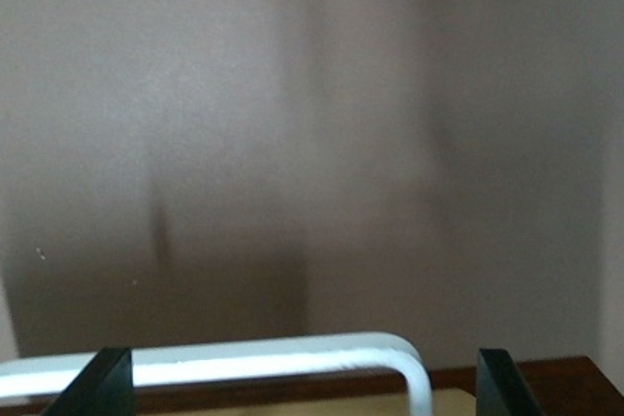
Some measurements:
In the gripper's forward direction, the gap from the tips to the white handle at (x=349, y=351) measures 0.045m.
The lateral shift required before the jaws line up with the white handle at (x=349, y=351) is 0.013m to the right.
